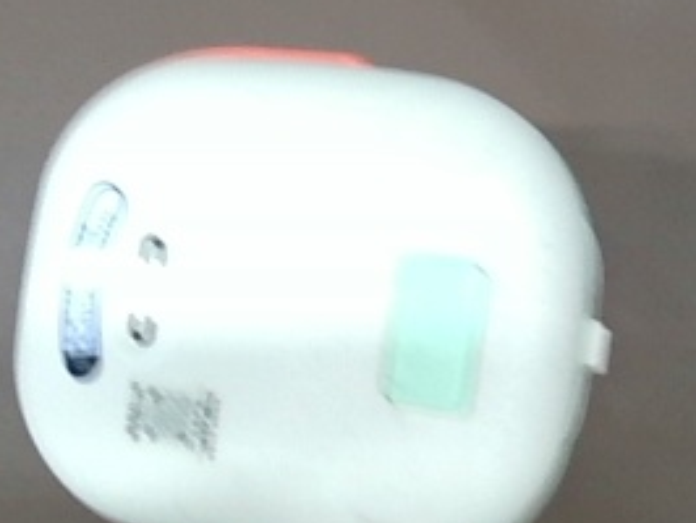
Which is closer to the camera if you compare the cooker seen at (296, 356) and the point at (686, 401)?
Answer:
Closer: the cooker seen at (296, 356)
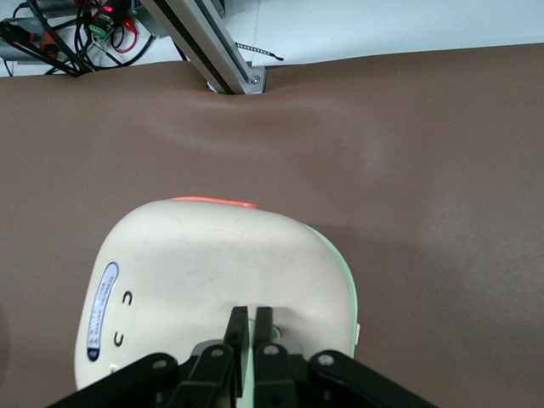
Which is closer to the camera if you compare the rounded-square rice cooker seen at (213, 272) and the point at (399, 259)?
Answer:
Closer: the rounded-square rice cooker seen at (213, 272)
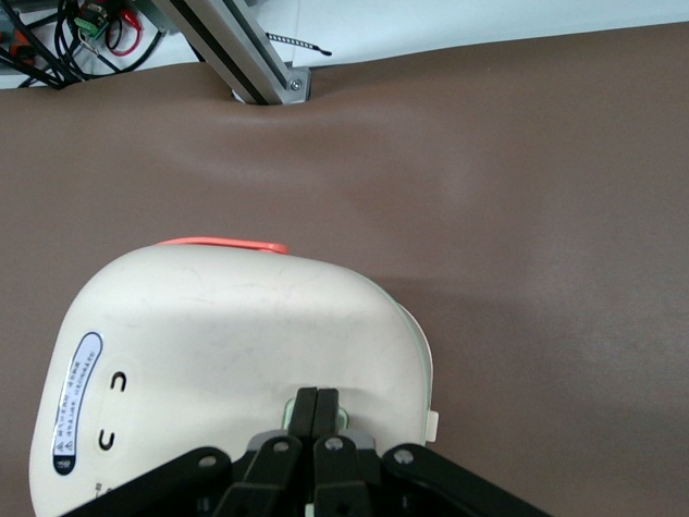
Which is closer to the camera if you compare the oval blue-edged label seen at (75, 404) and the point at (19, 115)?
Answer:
Closer: the oval blue-edged label seen at (75, 404)
